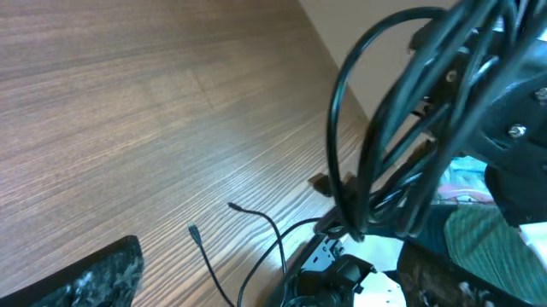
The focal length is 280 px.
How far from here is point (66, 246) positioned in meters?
0.359

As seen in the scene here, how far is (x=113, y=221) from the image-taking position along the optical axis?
0.398 m

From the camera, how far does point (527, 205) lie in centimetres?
21.1

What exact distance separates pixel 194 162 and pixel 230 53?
276mm

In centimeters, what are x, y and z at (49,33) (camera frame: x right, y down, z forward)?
(-34.5, -18.6, 42.2)

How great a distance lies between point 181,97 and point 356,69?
547mm

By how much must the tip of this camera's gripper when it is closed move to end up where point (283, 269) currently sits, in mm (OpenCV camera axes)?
(19, 191, 444)

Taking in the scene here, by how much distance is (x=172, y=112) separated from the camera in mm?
500

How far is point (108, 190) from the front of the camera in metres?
0.406

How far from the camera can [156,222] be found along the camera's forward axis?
1.418ft

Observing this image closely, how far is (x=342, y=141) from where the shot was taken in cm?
76.1

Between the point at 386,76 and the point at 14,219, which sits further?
the point at 386,76

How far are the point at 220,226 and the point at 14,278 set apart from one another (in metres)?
0.270

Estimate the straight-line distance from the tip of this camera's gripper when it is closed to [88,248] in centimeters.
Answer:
38.6

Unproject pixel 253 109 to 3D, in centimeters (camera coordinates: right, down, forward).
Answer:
(-4.6, -9.9, 61.3)

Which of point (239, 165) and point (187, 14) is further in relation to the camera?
point (187, 14)

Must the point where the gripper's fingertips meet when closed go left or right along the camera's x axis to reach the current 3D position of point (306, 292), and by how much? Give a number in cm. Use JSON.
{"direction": "right", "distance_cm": 5.7}

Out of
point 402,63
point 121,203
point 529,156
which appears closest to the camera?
point 529,156

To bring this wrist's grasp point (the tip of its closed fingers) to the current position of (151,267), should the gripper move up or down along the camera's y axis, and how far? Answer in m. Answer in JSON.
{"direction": "down", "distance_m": 0.135}

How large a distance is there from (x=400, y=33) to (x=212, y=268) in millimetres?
712

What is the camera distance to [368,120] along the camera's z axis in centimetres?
87.2

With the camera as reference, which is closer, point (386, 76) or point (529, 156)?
point (529, 156)

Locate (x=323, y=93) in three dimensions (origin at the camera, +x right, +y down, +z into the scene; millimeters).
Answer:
(138, -171, 776)

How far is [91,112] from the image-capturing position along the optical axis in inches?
16.68

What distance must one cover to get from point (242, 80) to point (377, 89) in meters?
0.427

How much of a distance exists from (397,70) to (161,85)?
60.8 centimetres

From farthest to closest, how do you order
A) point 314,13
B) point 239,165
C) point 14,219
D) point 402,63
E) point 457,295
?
point 314,13, point 402,63, point 239,165, point 14,219, point 457,295
